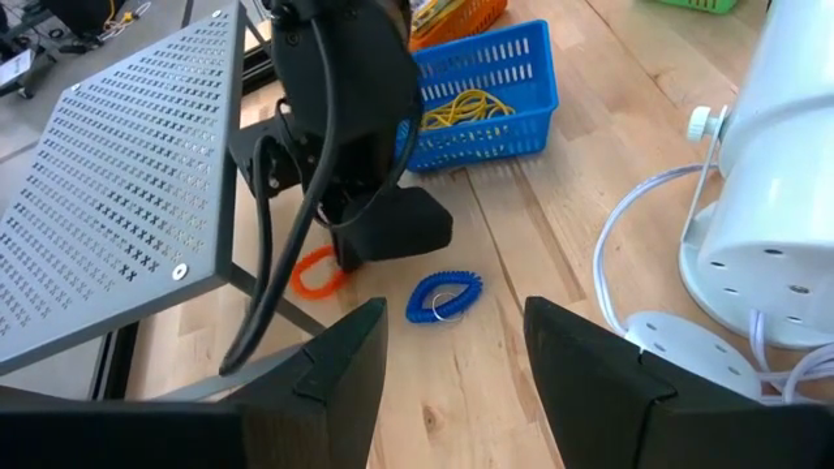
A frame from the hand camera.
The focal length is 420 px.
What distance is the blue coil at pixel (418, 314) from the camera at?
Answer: 31.4 cm.
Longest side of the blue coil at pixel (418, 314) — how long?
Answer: 5.9 cm.
